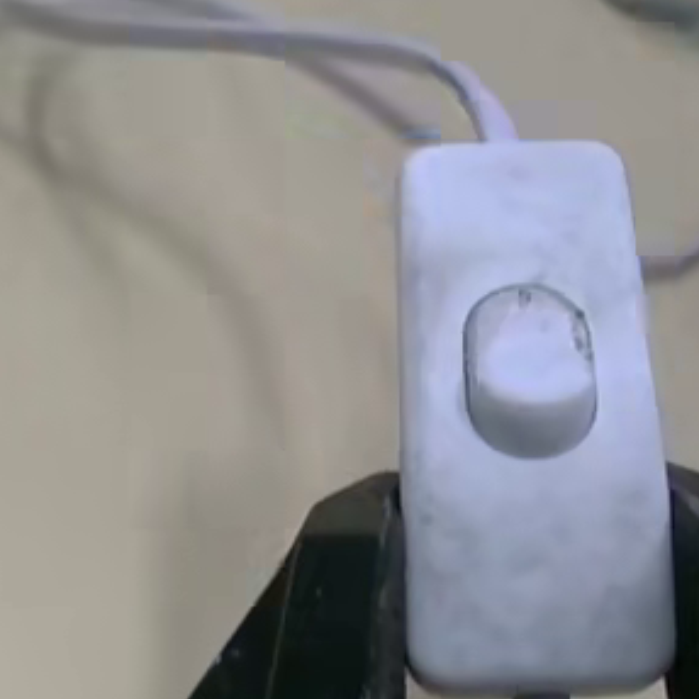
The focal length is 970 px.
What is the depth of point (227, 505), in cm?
14.7
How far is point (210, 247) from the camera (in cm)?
17.7
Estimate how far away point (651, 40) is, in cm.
27.8
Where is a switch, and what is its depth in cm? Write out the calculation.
Location: (529, 449)
Opposite edges: (529, 286), (529, 456)
Size in pixels = 456 - 286 = 170 px
Real size: about 1.6 cm
Depth = focal length * real size / size in pixels = 970 * 1.6 / 170 = 9.1 cm
